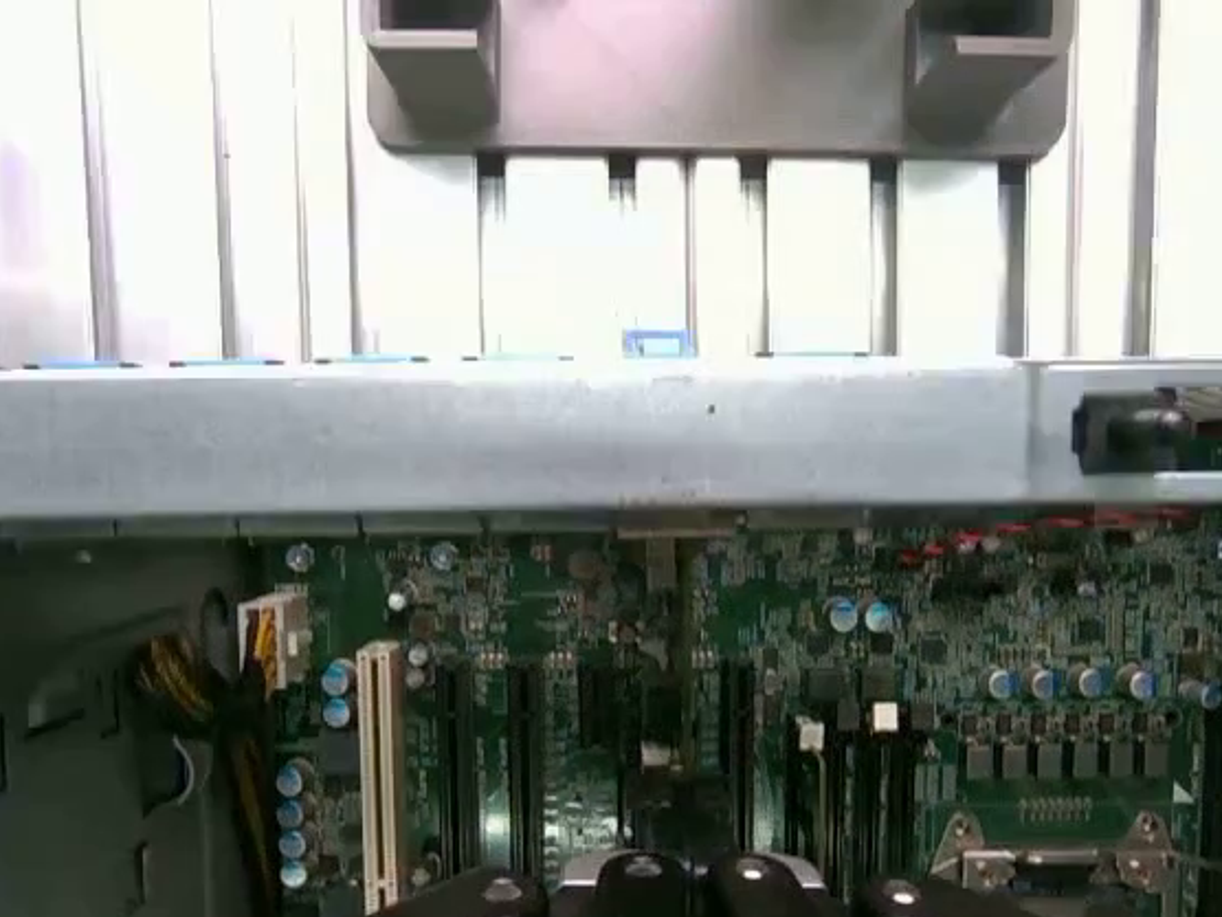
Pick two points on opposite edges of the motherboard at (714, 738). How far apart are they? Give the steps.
Actual span ~ 27.5 cm
Endpoints: (275, 738), (1203, 738)
Span in pixels = 1203 - 275 = 928 px
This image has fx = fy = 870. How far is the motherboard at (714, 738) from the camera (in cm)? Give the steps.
Distance = focal length * actual span / span in pixels = 870 * 27.5 / 928 = 25.8 cm
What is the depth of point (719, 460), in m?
0.098
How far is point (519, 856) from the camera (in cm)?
25.5
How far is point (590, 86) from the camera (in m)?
0.257
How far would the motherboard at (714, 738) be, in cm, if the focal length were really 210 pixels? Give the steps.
Distance = focal length * actual span / span in pixels = 210 * 27.5 / 928 = 6.2 cm
